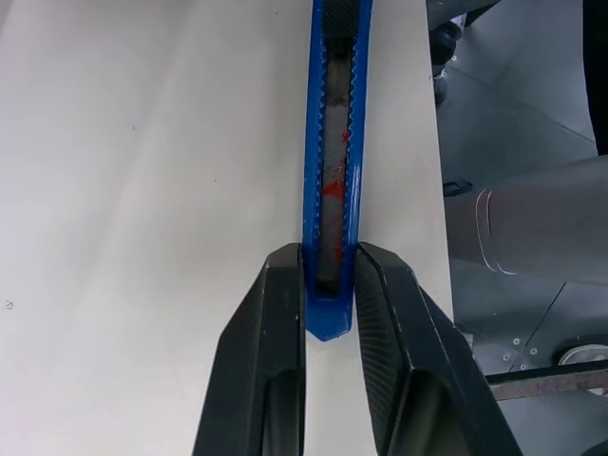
The range from the camera to point (222, 134) is 106 millimeters.
Between point (538, 362) and point (103, 208), the object deeper in the scene is point (538, 362).
In camera coordinates, point (282, 20) has a depth of 101 millimeters.
Of point (386, 196) and point (551, 111), the one sitting further away is point (551, 111).
Looking through the camera, point (166, 142) is about 108 millimeters away.
